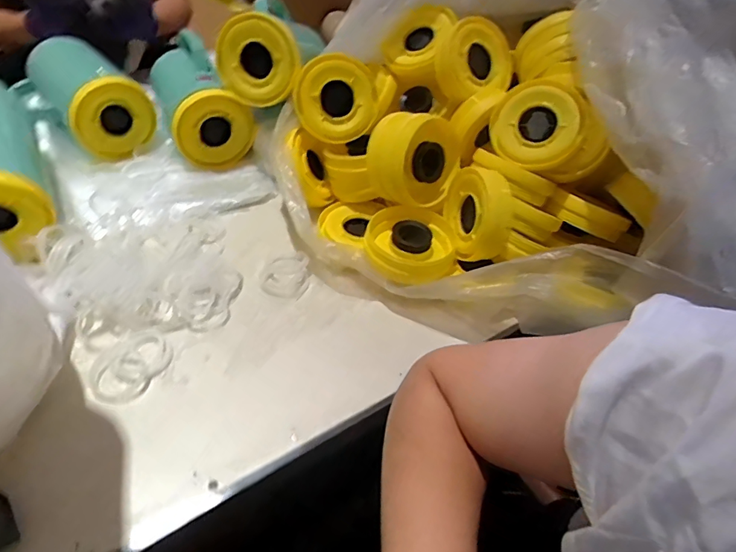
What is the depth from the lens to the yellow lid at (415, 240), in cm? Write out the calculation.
Edge pixels: (363, 247), (454, 248)
Actual size across the view ≈ 14.2 cm
Apparent size = √((454 − 363)² + (248 − 247)²) = 91 px
Focal length ≈ 480 px
Distance from the camera = focal length × actual size ÷ apparent size = 480 × 14.2 ÷ 91 = 74.9 cm
